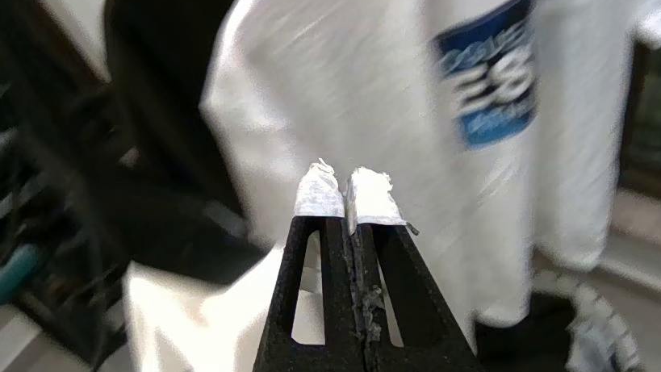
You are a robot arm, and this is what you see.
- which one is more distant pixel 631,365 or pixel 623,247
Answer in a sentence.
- Pixel 623,247 is deeper.
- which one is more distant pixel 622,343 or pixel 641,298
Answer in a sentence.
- Pixel 641,298 is deeper.
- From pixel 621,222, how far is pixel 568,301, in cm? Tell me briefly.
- Around 21.1 cm.
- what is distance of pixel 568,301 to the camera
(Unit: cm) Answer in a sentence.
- That's 105.6 cm.
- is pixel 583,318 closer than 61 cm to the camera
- no
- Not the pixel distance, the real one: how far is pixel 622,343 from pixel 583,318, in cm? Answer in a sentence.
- The distance is about 9.7 cm.
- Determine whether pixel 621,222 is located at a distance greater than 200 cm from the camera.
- no
